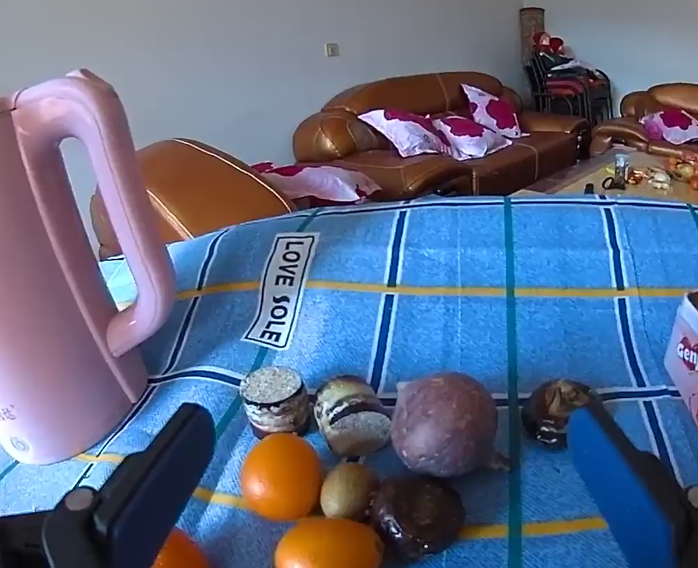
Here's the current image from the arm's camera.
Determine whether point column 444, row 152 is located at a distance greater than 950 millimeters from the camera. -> Yes.
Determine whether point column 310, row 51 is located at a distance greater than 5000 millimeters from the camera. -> No.
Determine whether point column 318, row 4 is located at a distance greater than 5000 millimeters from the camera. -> No.
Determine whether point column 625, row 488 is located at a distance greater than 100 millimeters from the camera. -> No.
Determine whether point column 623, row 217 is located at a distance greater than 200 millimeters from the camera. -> Yes.
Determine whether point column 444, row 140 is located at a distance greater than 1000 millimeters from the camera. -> Yes.
